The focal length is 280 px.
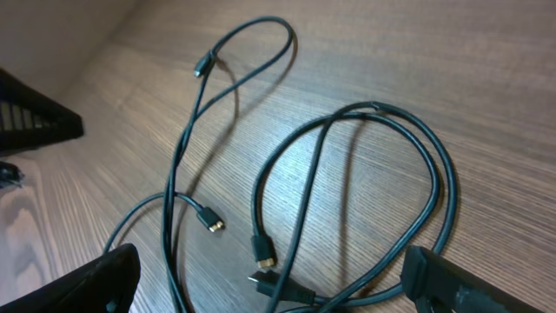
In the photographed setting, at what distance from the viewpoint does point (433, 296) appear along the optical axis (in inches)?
3.12

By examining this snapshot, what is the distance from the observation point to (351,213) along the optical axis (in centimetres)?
22.2

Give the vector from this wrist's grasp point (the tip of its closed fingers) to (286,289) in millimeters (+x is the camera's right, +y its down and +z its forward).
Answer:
(8, 63, 112)

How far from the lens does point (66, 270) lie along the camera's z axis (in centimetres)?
34.6

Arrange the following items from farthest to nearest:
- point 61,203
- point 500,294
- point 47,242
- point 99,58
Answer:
point 99,58 → point 61,203 → point 47,242 → point 500,294

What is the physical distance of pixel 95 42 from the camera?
0.616 meters

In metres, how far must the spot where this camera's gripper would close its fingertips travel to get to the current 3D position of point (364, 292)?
0.132

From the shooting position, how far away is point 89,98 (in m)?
0.533

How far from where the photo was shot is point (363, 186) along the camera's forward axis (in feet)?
0.743

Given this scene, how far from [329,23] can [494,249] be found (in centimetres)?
27.0

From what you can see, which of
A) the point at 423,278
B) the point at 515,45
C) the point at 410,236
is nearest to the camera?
the point at 423,278

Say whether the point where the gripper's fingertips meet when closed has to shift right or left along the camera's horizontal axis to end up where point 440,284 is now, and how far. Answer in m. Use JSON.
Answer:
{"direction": "right", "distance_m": 0.045}

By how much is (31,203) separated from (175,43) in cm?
35.3

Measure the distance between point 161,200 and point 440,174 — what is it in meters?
0.282

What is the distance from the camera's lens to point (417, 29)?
268 millimetres

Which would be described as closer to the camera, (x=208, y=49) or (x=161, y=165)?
(x=161, y=165)

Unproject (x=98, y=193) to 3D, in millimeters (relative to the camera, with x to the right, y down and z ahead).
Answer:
(-243, 52, 385)

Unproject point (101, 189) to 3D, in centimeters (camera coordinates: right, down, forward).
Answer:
(-24.0, 4.6, 38.6)

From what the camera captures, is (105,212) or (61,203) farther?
(61,203)

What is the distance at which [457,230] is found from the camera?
185 mm

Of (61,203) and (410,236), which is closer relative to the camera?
(410,236)

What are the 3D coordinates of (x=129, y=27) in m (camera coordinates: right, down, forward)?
(-0.312, -0.275, 0.597)

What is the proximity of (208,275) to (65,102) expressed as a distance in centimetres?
53.6

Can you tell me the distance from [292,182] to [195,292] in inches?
5.23

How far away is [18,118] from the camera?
149 mm

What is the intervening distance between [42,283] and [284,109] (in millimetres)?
378

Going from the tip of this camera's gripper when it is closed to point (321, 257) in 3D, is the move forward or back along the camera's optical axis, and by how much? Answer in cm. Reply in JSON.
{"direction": "forward", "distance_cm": 12.2}
